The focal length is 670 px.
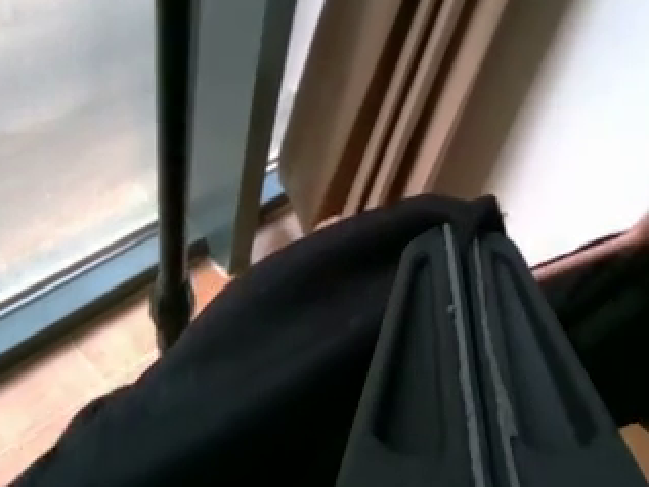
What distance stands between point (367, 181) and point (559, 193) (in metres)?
0.419

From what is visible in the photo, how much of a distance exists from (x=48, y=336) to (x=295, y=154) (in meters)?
0.639

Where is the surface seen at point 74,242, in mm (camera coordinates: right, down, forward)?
(-526, 1, 1492)

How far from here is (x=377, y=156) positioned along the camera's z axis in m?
1.428

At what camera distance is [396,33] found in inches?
47.58

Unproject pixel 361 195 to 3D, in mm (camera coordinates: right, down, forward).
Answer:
(84, -107, 1507)

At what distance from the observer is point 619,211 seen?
1298 millimetres

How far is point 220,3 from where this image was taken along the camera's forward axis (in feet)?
3.747

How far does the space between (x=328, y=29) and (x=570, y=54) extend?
0.455 meters

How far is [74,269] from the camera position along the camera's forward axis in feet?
4.830

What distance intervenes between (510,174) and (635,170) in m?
0.295

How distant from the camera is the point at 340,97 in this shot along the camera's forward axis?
1344 millimetres

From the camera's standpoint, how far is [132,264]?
150.2cm

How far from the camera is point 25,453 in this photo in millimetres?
1231

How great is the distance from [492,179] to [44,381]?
3.351 ft

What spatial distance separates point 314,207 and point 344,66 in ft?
1.276

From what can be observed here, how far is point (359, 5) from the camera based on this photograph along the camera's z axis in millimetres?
1187

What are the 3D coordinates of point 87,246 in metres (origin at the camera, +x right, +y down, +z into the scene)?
(-0.505, 0.010, 1.504)
